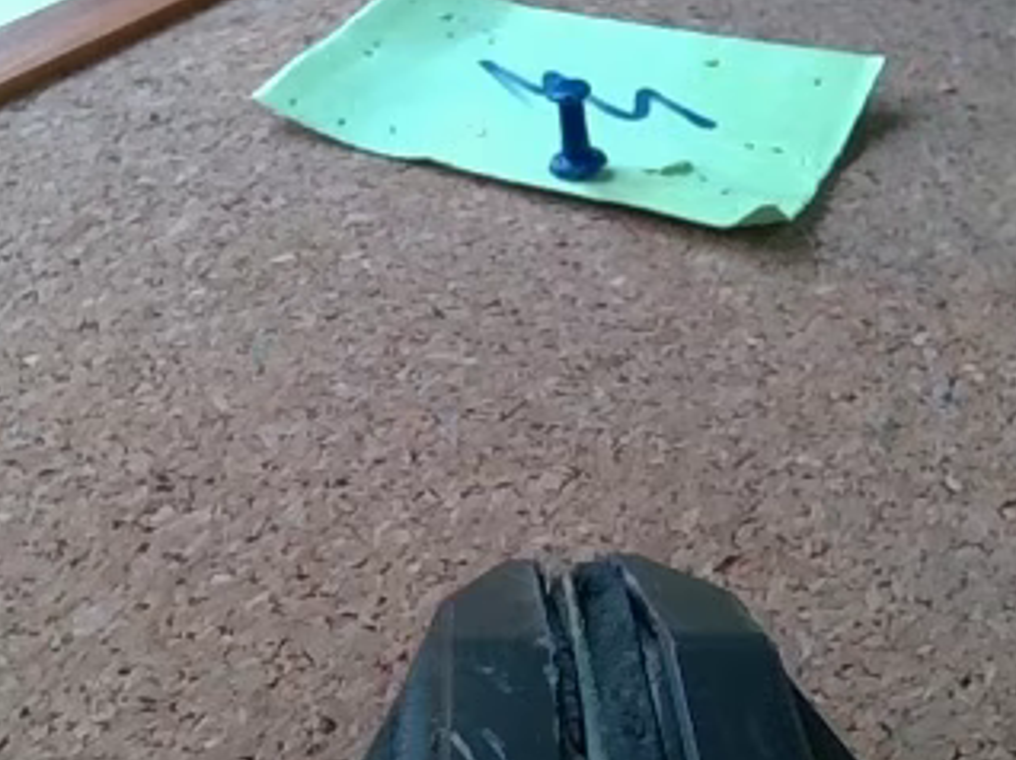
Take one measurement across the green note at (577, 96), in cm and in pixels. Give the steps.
True span: about 8.4 cm
Opposite edges: (319, 45), (839, 149)
Span in the image = sqrt((839 - 319)^2 + (149 - 45)^2) = 530 px
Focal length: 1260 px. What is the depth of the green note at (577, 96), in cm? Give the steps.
Depth = focal length * true span / span in the image = 1260 * 8.4 / 530 = 20.0 cm
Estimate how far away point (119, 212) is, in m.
0.173
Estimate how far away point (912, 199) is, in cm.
17.2
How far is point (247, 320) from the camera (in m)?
0.155
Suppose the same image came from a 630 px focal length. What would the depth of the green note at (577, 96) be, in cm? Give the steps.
Depth = focal length * true span / span in the image = 630 * 8.4 / 530 = 10.0 cm
